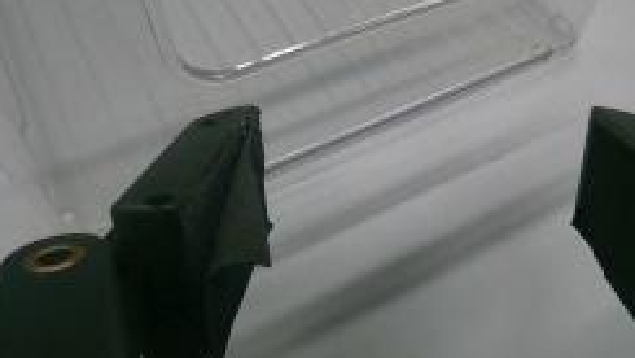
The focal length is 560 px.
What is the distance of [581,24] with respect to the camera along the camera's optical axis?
165 mm

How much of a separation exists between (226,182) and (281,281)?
4.5cm

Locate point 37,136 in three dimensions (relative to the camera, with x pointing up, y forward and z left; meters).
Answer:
(0.008, 0.111, 0.051)

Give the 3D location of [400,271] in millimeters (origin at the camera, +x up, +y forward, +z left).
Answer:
(-21, 129, -19)

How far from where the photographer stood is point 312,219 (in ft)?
0.451

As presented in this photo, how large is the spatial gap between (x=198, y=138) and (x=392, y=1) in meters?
0.106

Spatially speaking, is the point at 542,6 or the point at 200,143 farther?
the point at 542,6

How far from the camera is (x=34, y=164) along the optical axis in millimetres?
120

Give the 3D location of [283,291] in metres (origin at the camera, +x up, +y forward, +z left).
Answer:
(-0.025, 0.128, 0.007)

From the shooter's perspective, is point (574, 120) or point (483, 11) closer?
point (574, 120)

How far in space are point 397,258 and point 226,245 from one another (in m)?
0.054

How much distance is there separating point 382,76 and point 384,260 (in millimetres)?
57

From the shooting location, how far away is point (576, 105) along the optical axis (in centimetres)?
15.4

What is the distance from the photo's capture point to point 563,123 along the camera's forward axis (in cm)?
15.1

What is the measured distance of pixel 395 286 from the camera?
127 millimetres

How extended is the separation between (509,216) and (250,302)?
65 millimetres

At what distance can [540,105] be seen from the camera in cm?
15.5

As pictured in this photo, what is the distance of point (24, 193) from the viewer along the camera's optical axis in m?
0.143

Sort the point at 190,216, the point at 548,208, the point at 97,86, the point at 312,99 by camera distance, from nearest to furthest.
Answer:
the point at 190,216 → the point at 97,86 → the point at 548,208 → the point at 312,99

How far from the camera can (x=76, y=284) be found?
7.2 centimetres

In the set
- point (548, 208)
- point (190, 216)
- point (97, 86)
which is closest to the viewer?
point (190, 216)

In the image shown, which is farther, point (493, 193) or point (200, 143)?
point (493, 193)

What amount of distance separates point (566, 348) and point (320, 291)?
56 millimetres
